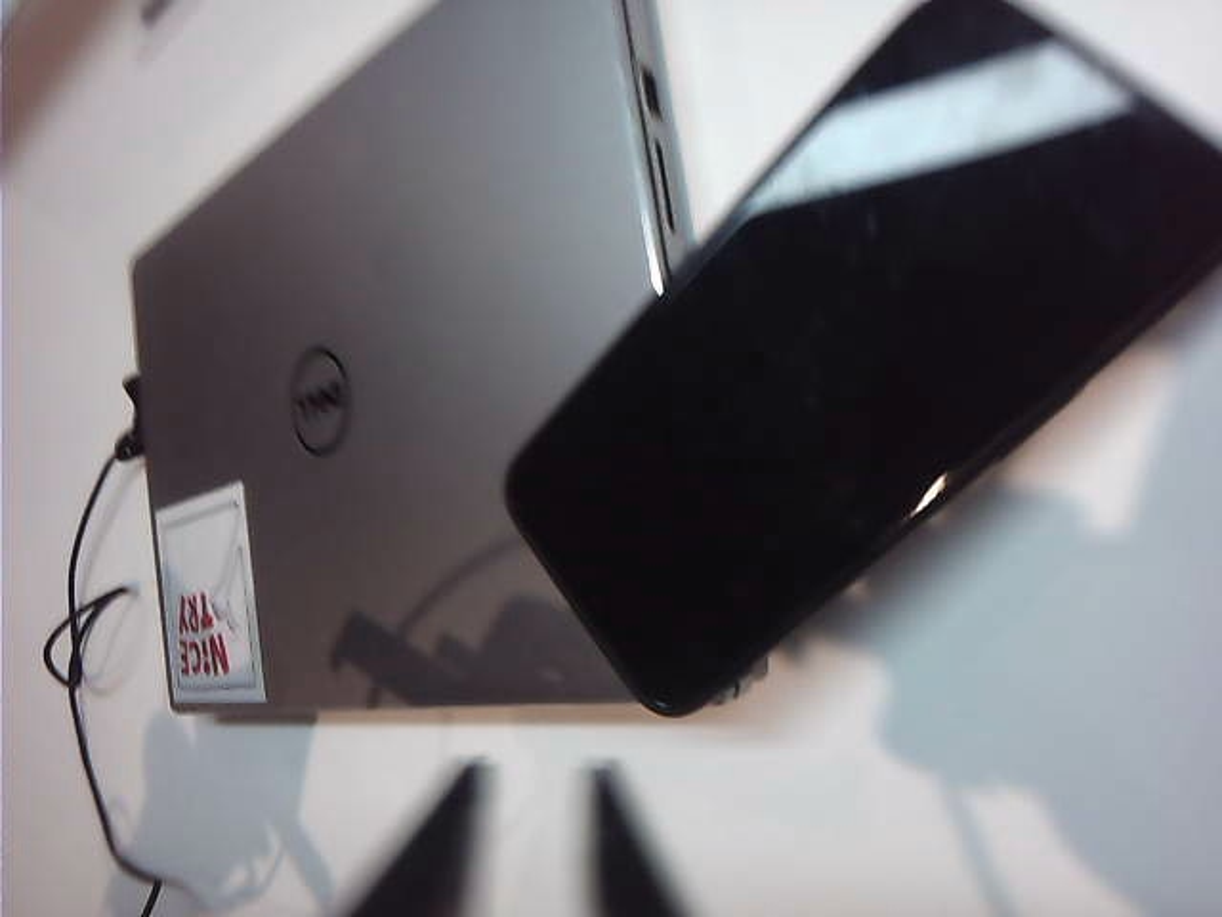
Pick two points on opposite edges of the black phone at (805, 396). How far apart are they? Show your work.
Real size ≈ 16.2 cm
Opposite edges: (582, 620), (1123, 78)
Size in pixels = √((1123 − 582)² + (620 − 78)²) = 766 px
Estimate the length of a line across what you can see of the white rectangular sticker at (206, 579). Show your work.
Real size ≈ 9.0 cm
Opposite edges: (198, 497), (218, 701)
Size in pixels = √((218 − 198)² + (701 − 497)²) = 205 px
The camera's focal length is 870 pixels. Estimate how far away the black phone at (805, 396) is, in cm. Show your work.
Depth = focal length × real size ÷ size in pixels = 870 × 16.2 ÷ 766 = 18.4 cm
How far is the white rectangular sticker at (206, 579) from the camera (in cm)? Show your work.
Depth = focal length × real size ÷ size in pixels = 870 × 9.0 ÷ 205 = 38.2 cm
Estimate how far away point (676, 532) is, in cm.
20.4
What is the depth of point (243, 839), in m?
0.41
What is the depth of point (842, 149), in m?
0.19
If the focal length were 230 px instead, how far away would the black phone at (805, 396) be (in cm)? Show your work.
Depth = focal length × real size ÷ size in pixels = 230 × 16.2 ÷ 766 = 4.9 cm
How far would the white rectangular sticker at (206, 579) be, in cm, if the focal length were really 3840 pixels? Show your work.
Depth = focal length × real size ÷ size in pixels = 3840 × 9.0 ÷ 205 = 168.6 cm
